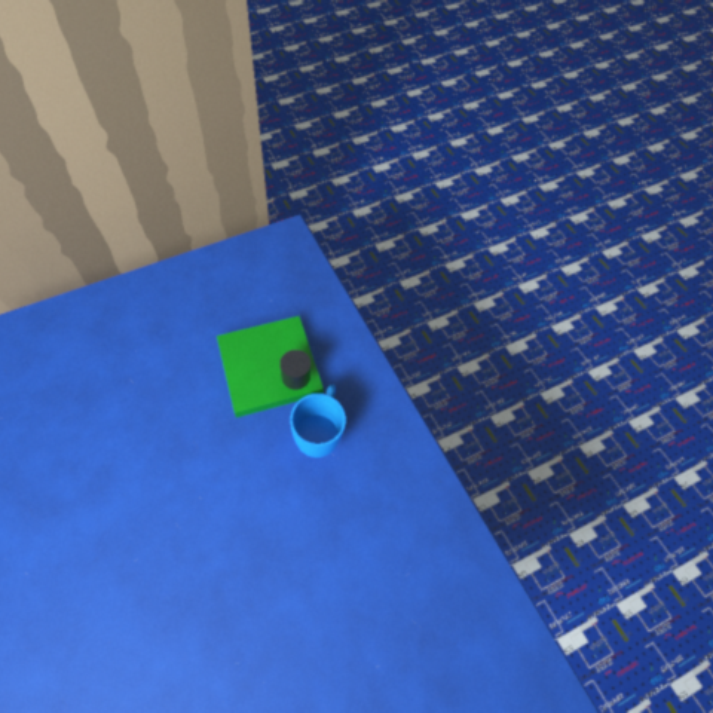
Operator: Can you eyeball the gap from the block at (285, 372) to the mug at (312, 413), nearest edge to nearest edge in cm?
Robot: 1.2
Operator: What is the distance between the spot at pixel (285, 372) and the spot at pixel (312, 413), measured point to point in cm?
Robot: 7.7
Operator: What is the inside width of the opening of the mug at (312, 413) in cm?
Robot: 6.9
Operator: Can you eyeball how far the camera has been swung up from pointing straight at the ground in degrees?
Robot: 29
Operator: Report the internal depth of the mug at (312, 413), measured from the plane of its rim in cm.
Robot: 6.3
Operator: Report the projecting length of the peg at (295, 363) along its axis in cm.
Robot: 4.3
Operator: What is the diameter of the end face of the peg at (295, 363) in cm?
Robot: 4.4
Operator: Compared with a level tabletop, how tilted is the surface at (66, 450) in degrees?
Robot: 0
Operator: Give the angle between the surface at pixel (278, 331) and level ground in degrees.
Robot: 0
